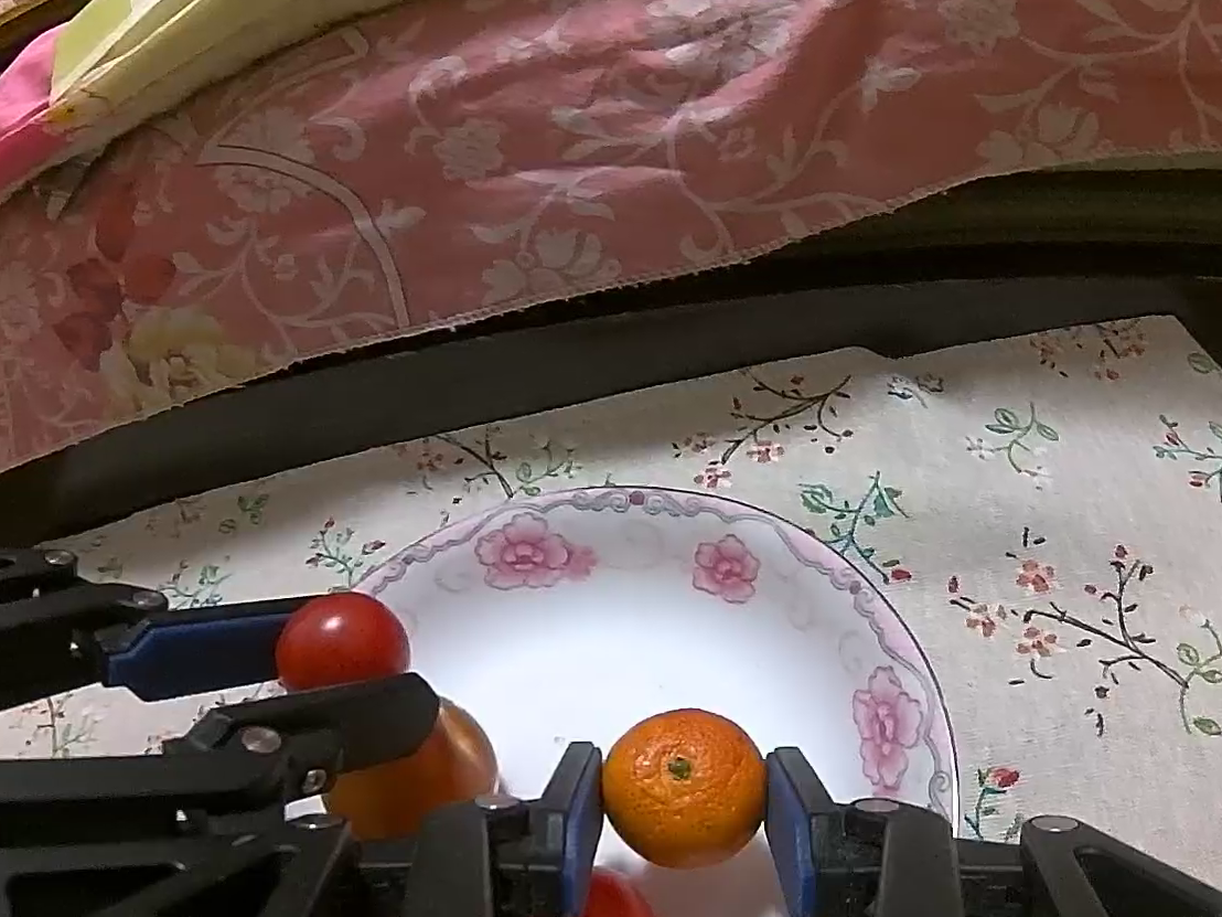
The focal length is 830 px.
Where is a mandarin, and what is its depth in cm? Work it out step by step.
Location: (682, 788)
Edge pixels: (670, 712), (701, 867)
Span in pixels = √((701 - 670)² + (867 - 712)²) = 158 px
Actual span ≈ 2.6 cm
Depth = focal length × actual span / span in pixels = 830 × 2.6 / 158 = 13.7 cm
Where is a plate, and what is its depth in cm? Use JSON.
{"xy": [624, 526], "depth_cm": 21.5}
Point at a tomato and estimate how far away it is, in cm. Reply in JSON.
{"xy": [343, 642], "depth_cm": 15.3}
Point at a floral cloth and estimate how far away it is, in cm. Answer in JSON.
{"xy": [1112, 582], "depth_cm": 19.5}
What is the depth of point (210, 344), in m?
0.266
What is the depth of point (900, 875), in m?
0.080
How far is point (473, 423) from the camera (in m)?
0.290
